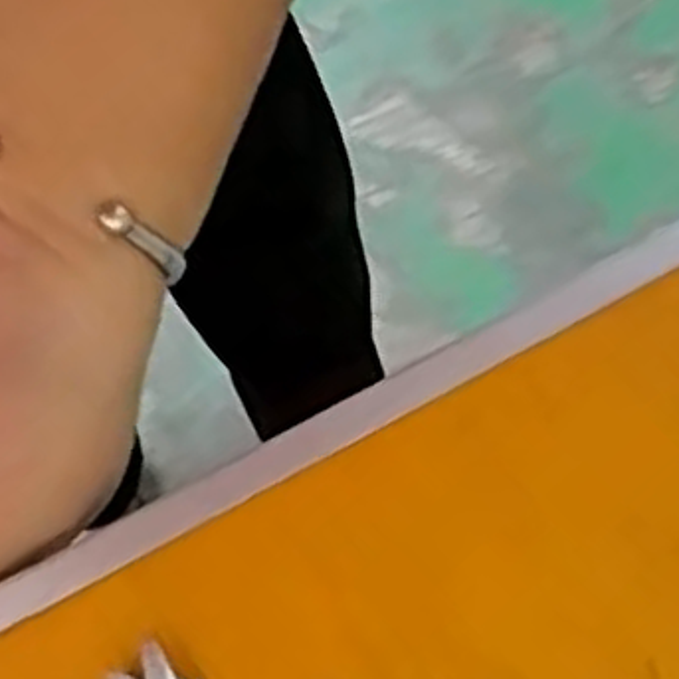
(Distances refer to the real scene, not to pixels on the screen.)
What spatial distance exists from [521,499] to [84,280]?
4.05 inches

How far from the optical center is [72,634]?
0.25 meters

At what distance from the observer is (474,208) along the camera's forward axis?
1.08 metres

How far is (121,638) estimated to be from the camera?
0.25 m

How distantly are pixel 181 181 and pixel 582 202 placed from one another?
85.3 centimetres

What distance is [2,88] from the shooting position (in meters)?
0.26

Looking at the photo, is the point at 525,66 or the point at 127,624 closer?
the point at 127,624

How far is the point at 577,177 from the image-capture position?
109.7cm

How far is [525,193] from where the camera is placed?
3.561 feet

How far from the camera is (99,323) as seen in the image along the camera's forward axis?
263mm

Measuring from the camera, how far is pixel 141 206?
0.27 metres

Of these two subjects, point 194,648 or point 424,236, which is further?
point 424,236

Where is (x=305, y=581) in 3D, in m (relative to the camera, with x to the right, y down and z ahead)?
(-0.007, 0.051, 0.253)

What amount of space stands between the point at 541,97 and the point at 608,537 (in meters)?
0.94

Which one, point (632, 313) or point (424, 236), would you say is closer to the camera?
point (632, 313)

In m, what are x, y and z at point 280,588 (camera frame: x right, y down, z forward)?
(-0.012, 0.052, 0.253)

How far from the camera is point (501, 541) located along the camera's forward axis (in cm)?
25.4

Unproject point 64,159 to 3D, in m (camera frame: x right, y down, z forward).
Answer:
(-0.056, -0.037, 0.262)

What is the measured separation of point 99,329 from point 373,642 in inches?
3.43

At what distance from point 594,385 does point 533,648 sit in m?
0.06

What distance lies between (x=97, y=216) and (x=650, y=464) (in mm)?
128
